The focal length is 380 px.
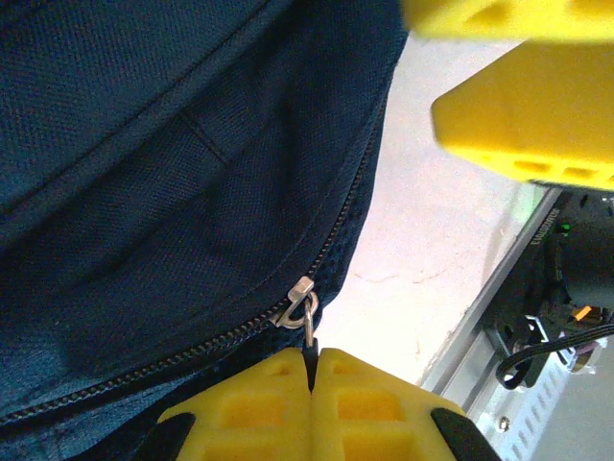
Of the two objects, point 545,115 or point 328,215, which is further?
point 328,215

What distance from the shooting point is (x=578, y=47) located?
98 millimetres

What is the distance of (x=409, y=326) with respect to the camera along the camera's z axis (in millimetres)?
213

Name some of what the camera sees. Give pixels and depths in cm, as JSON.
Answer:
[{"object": "rail", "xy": [471, 361], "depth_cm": 24.4}]

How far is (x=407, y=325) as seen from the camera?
0.212m

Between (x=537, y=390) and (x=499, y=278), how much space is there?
0.100 m

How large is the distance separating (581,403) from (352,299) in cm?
27.4

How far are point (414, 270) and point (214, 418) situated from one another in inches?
6.79

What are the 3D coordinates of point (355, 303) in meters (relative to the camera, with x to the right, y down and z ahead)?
(0.024, 0.038, 0.193)

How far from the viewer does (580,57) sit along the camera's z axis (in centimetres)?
9.7

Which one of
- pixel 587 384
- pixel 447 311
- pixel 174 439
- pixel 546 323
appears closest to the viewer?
pixel 174 439

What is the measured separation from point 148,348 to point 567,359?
34.1cm

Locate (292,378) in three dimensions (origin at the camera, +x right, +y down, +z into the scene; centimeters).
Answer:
(-0.3, 3.0, 7.6)

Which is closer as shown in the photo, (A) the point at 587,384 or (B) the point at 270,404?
(B) the point at 270,404

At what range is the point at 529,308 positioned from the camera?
0.266 m

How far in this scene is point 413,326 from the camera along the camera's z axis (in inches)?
8.44

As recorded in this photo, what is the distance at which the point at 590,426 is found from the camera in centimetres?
32.7

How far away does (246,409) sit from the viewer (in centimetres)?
7.2
